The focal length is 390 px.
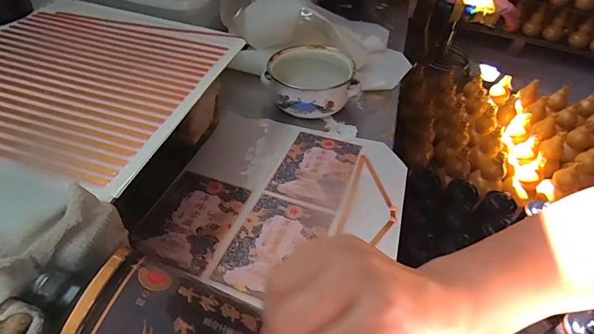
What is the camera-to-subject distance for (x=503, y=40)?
212.7 centimetres

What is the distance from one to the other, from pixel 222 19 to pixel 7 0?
1.101 ft

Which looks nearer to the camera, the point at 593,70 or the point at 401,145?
the point at 401,145

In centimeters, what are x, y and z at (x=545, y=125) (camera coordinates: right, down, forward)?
(81.1, -13.5, 125.7)

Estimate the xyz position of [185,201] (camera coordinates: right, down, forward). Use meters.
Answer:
(-0.135, 0.042, 0.465)

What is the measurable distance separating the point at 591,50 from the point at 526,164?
4.374ft

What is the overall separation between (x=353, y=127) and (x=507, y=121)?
999 millimetres

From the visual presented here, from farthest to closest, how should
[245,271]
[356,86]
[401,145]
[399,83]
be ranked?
[401,145]
[399,83]
[356,86]
[245,271]

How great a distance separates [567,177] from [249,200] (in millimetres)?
1065

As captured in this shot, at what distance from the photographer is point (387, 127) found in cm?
59.5

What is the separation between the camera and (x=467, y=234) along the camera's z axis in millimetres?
878

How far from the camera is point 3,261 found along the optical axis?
0.728 ft

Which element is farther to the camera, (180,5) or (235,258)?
(180,5)

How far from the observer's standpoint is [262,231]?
44.2 centimetres

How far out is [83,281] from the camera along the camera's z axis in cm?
24.2

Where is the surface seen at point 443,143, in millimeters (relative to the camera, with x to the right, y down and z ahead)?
(487, -77, 1279)

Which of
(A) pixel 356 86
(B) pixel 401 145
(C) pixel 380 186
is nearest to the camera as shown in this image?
(C) pixel 380 186

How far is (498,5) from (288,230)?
162.2cm

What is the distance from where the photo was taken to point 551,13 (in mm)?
2009

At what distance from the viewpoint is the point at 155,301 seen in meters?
0.219

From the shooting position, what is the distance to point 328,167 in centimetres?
52.4

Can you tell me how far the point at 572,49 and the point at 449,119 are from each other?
1314mm
